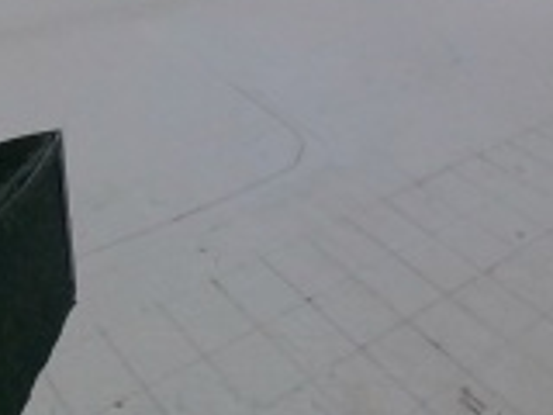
Q1. When you look at this photo, can you tell me which of the two, point x=288, y=108 or point x=295, y=32, is positioned farther away from the camera that took it?
A1. Point x=295, y=32

Q2. From this vantage point, how far off is point x=281, y=209? No need to be exact.
A2. 28 cm

Q3. Taking depth into account, what's the distance between point x=288, y=108 and point x=371, y=309? No need to be exact.
A3. 12 cm

